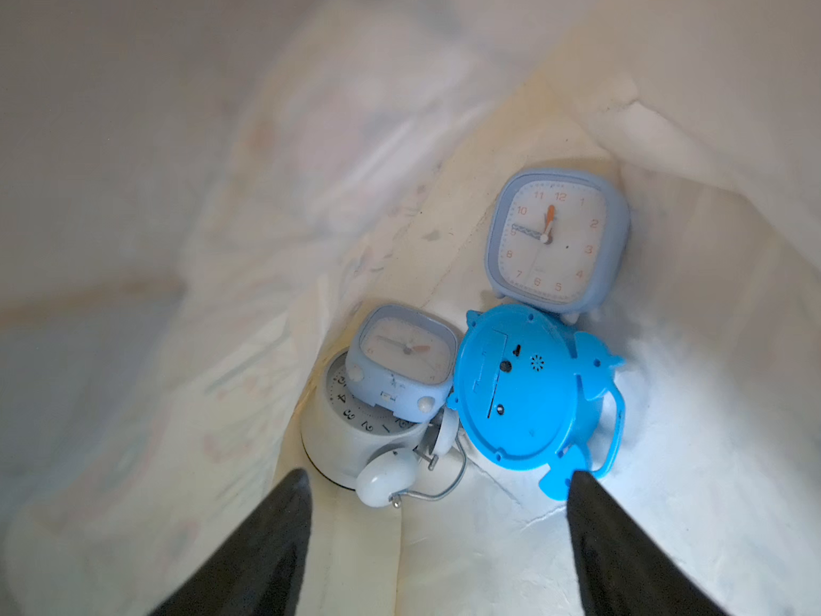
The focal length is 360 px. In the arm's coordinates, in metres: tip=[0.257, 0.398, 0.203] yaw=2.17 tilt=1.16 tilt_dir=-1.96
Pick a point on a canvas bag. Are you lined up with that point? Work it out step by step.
Canvas bag: pixel (718, 464)
Spot straight below the gripper: (697, 475)
Offset right in the picture ≈ 0.012 m
Offset up in the picture ≈ 0.005 m
Picture right, in the arm's axes = (cos(yaw), sin(yaw)) = (cos(2.17), sin(2.17)) = (-0.564, 0.826)
Picture up, in the arm's axes = (-sin(yaw), cos(yaw)) = (-0.826, -0.564)
Move = offset right × picture right + offset up × picture up = 0.012 × (-0.564, 0.826) + 0.005 × (-0.826, -0.564) = (-0.011, 0.007) m
New position = tip + move = (0.257, 0.398) + (-0.011, 0.007) = (0.246, 0.405) m
Distance to move = √((-0.011)² + 0.007²) = 0.013 m
Lined up (within 0.02 m)? 0.013 < 0.02, so yes
